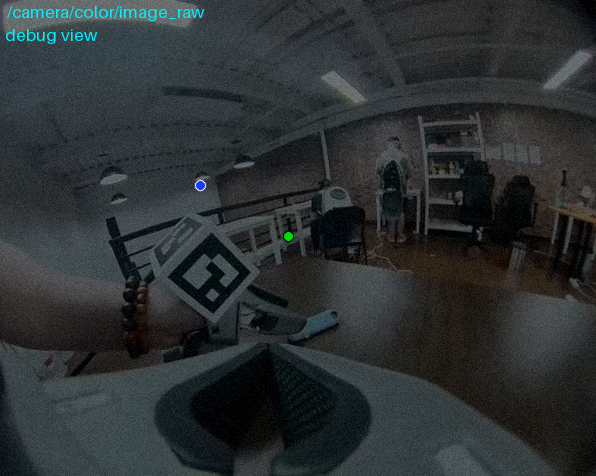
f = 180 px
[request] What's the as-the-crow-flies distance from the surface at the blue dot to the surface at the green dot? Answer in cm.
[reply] about 363 centimeters
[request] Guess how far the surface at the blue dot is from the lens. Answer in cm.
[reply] about 505 centimeters
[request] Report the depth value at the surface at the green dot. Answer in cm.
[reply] about 360 centimeters
